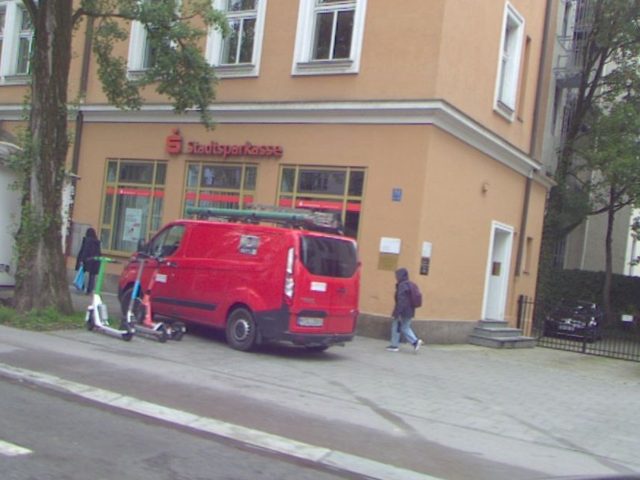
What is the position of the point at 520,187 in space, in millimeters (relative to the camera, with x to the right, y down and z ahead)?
(5431, -1377, 21552)

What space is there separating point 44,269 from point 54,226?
727 millimetres

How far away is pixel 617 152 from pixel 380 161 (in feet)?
53.6

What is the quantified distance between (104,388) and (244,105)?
11473mm

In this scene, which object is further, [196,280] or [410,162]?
[410,162]

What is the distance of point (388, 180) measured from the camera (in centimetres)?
1670

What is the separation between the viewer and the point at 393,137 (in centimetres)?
1674

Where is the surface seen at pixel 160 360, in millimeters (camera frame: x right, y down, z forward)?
(-2159, 1551, 10219)

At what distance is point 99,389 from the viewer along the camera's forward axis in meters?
7.74

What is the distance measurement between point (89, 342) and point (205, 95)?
5197 millimetres

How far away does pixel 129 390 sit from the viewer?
26.0 feet

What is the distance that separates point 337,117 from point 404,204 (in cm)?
251

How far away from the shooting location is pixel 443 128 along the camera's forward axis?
55.1 feet

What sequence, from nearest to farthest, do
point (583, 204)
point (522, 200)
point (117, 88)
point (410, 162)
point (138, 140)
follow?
point (117, 88) < point (410, 162) < point (138, 140) < point (522, 200) < point (583, 204)

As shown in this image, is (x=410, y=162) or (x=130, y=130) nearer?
(x=410, y=162)

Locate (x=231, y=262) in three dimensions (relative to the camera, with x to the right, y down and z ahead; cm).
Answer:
(-143, 34, 1230)

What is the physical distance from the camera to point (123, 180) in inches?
809

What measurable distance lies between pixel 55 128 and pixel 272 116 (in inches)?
250

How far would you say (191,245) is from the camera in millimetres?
13088

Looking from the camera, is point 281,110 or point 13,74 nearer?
point 281,110

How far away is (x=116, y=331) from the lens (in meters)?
11.6

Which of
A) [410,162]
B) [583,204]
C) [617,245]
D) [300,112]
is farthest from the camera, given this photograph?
[617,245]

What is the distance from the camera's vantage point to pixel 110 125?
2099 centimetres
